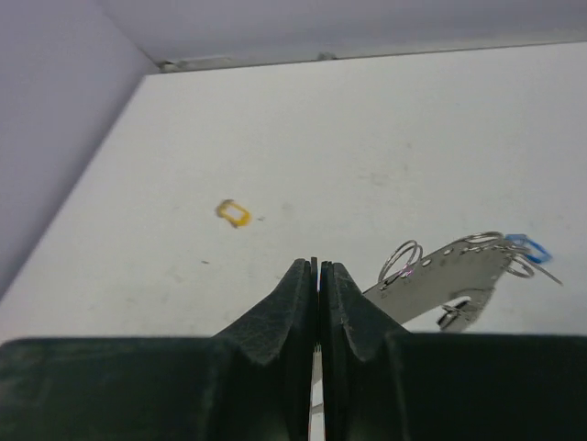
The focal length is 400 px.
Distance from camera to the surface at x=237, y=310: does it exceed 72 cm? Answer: nope
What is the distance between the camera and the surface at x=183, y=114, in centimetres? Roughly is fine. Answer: around 72 cm
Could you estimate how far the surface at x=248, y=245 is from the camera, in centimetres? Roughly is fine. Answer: around 51 cm
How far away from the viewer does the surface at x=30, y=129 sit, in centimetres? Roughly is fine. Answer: around 72 cm
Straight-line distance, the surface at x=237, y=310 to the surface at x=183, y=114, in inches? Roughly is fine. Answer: around 16 in
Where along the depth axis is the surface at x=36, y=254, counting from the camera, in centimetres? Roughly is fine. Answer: around 72 cm
